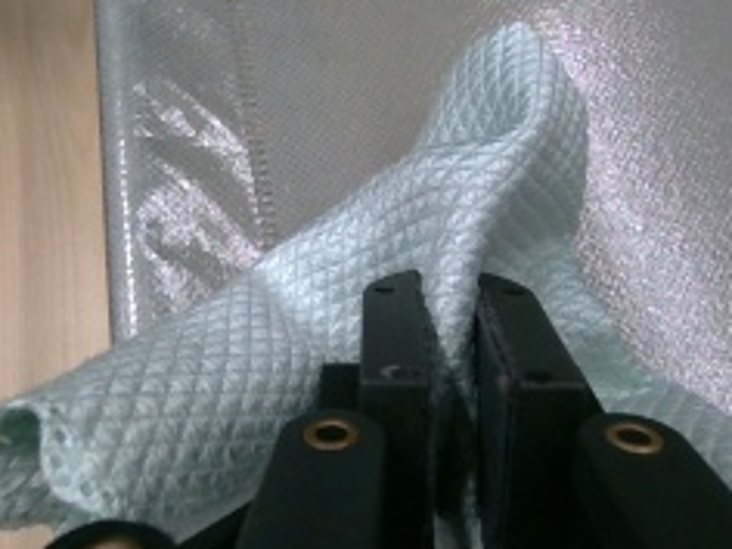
Q: Which is closer to the camera if you compare the surface at 35,125 and the surface at 17,355?
A: The surface at 17,355.
Q: What is the direct line distance between the surface at 547,20 and the surface at 227,165, in m?
A: Roughly 0.204 m.
Q: Which is further off, the surface at 224,485 or the surface at 547,20?
A: The surface at 547,20.
Q: Is the surface at 196,75 less than 0.2 m away from where the picture was taken? Yes or no?
A: No.
Q: please estimate depth for the surface at 153,190
Answer in m.
A: Roughly 0.343 m.
